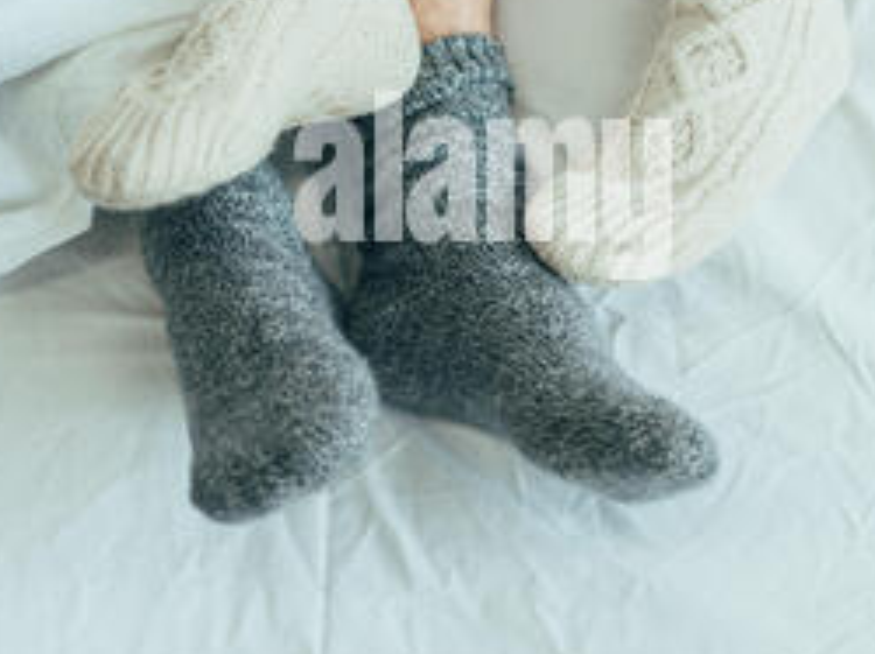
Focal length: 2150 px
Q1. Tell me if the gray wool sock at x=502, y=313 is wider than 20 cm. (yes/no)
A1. no

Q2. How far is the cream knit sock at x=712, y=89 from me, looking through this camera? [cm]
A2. 123.0 cm

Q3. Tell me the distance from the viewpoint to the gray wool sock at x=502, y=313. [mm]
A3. 1207 mm

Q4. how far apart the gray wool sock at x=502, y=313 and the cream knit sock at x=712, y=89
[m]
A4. 0.176 m

